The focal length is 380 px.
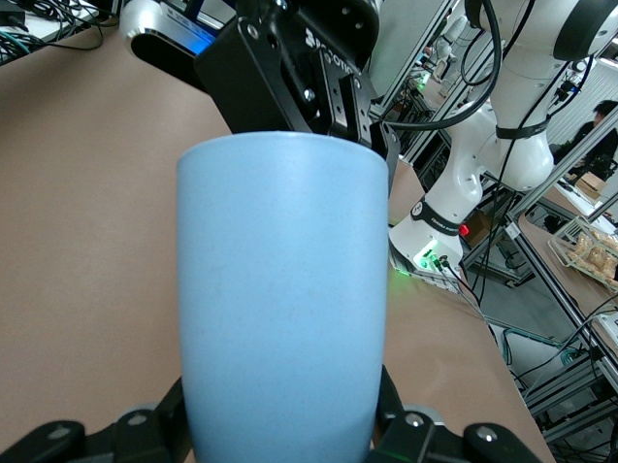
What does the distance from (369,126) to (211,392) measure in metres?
0.156

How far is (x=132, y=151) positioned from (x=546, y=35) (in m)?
0.783

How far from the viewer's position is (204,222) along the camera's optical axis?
4.24 inches

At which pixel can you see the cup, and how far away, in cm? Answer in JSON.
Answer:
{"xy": [280, 291], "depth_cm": 10.2}

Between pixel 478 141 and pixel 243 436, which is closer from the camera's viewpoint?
pixel 243 436

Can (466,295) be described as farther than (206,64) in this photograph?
Yes

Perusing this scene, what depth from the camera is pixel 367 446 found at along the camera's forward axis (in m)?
0.117

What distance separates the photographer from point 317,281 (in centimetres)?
10.5

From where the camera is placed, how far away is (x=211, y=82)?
151 mm

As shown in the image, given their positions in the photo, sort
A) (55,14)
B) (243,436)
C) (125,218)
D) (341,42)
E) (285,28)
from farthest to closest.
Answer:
(55,14) > (125,218) > (341,42) > (285,28) > (243,436)

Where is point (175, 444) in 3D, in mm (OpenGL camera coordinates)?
(-43, -69, -120)

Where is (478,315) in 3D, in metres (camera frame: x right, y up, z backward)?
(0.440, -0.218, -0.963)

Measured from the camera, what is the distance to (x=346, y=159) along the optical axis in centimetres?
10.9

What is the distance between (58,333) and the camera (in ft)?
1.489

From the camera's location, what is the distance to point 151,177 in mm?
755

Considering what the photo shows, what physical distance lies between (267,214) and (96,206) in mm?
633

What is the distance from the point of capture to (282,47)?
0.165 m

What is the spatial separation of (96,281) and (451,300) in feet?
2.616
